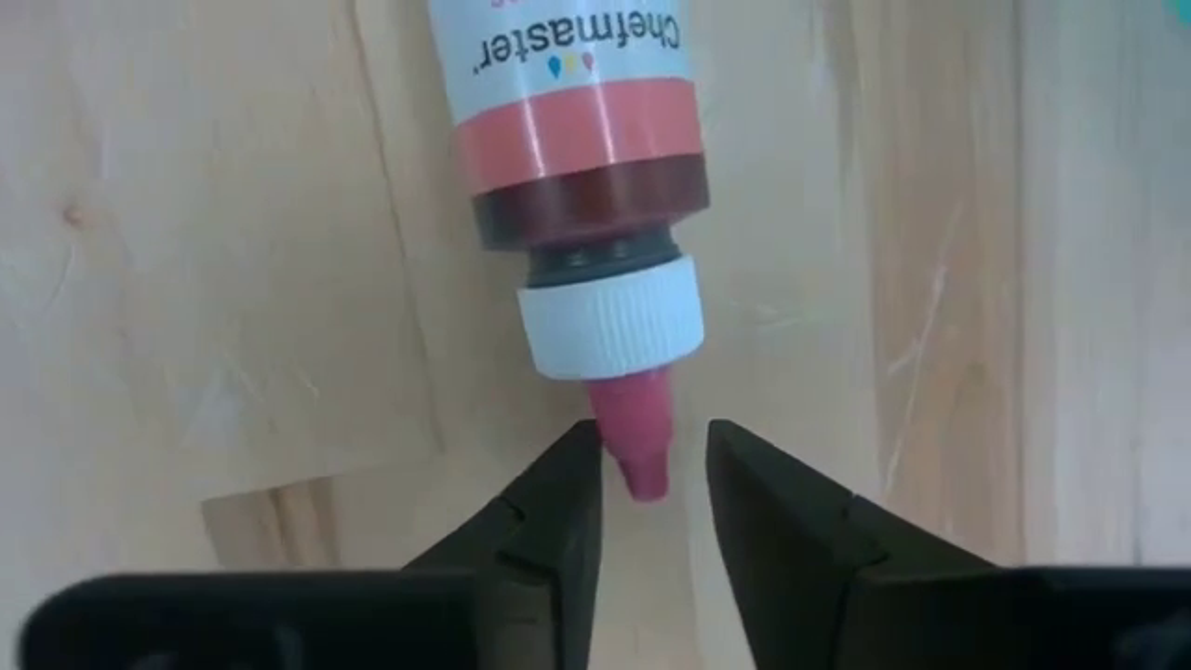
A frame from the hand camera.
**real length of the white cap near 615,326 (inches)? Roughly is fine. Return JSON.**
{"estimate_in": 1}

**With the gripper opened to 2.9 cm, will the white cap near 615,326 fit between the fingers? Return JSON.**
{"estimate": true}

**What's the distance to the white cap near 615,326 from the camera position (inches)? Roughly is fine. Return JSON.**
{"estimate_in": 3}

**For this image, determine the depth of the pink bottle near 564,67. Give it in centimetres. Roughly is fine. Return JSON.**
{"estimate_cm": 8}

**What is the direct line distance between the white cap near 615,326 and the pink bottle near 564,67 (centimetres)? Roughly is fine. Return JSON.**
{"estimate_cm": 3}

